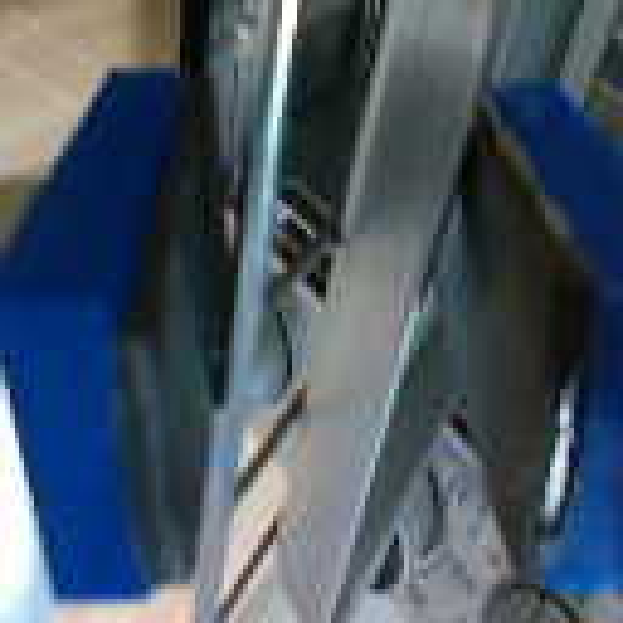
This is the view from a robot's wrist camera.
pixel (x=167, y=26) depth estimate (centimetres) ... 21
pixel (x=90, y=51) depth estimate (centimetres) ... 19
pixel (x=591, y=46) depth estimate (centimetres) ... 22
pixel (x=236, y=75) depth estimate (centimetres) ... 22
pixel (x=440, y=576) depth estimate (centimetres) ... 22
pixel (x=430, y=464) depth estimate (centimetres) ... 21
